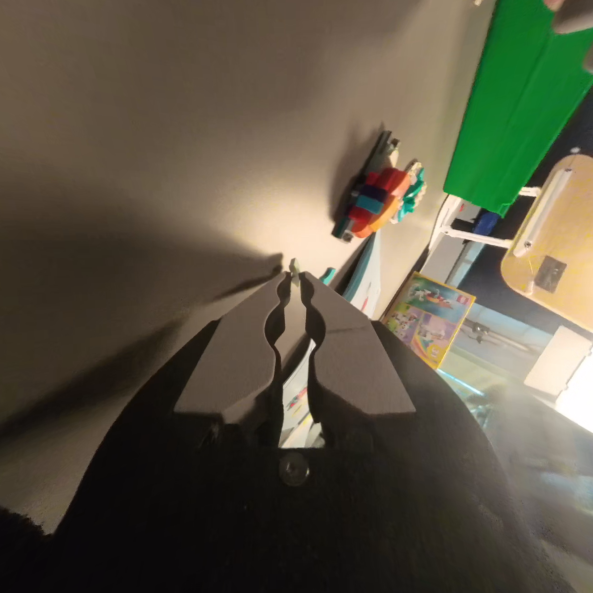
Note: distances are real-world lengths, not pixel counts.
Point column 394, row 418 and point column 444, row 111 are 13 in apart.
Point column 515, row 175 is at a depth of 13 in.
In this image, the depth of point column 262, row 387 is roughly 3 in.
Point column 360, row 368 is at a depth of 3 in.
